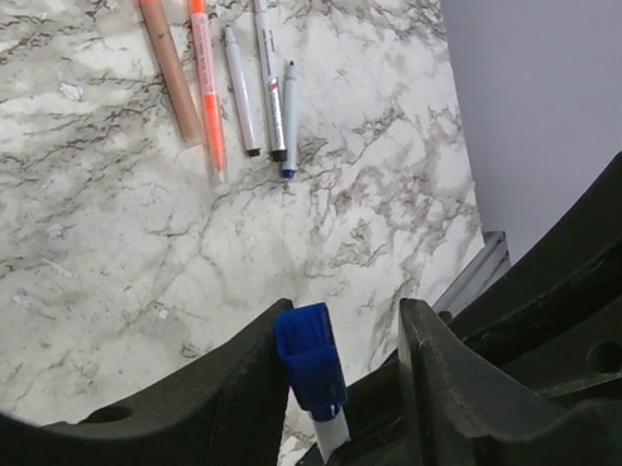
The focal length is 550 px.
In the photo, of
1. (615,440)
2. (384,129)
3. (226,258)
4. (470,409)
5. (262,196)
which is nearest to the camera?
(615,440)

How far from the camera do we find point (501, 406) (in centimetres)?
7.3

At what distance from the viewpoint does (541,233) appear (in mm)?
708

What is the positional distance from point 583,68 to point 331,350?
0.618 m

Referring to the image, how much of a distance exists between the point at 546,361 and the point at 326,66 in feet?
1.179

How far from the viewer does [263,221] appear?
383 millimetres

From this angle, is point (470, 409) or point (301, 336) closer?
point (470, 409)

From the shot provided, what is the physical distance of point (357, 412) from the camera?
0.502 ft

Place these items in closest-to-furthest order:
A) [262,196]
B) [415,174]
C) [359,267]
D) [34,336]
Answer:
[34,336], [262,196], [359,267], [415,174]

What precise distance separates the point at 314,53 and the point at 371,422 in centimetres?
34.6

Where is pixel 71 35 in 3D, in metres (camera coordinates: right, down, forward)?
(-0.116, -0.096, 0.282)

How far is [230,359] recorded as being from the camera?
0.100 metres

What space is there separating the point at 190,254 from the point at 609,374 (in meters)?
0.250

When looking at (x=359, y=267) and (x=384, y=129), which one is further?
(x=384, y=129)

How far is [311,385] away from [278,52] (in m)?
0.327

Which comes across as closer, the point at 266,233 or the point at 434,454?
the point at 434,454

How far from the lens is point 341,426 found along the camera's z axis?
144mm

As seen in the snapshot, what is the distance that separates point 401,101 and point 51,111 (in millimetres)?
358

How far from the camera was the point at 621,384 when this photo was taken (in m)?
0.137

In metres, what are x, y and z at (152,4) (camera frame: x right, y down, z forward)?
(-0.085, -0.124, 0.310)

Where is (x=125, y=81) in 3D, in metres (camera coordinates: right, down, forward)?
(-0.097, -0.080, 0.304)

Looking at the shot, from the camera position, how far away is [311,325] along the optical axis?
0.119 metres

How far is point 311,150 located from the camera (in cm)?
42.8
